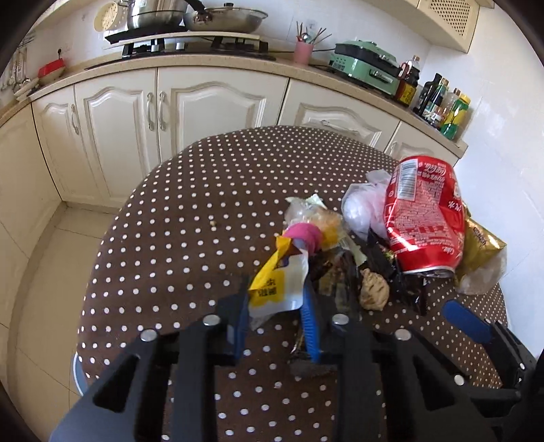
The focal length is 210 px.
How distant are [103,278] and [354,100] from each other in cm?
70.7

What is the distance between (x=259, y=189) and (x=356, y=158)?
0.19 m

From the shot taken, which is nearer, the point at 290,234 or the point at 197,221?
the point at 290,234

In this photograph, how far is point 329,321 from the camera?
0.08m

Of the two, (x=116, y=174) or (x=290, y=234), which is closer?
(x=290, y=234)

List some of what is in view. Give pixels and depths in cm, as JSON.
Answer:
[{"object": "table stand cream cabinets", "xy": [177, 109], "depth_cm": 54.2}, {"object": "yellow-and-white wrapper", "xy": [272, 281], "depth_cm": 10.7}, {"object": "round brown polka-dot table", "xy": [190, 238], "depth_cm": 14.4}, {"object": "pink cup", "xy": [302, 51], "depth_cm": 68.9}, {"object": "crushed red cola can", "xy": [425, 217], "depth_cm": 14.2}]

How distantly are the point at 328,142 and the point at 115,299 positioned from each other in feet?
1.12

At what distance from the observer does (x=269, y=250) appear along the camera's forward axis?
6.05 inches

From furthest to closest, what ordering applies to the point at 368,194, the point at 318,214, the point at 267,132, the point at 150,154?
the point at 150,154 → the point at 267,132 → the point at 368,194 → the point at 318,214

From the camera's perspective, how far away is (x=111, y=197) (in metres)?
0.81

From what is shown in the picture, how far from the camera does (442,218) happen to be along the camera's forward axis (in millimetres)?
137

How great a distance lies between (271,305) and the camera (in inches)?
4.23

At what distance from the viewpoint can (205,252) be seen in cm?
14.0

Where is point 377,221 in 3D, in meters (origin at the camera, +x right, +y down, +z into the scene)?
(0.088, -0.005, 0.162)

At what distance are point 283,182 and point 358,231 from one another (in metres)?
0.09

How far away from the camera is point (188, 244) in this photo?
0.14 metres

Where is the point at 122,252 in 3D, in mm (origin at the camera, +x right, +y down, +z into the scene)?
(-110, 18, 122)

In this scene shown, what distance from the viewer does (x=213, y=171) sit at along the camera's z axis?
0.20 metres
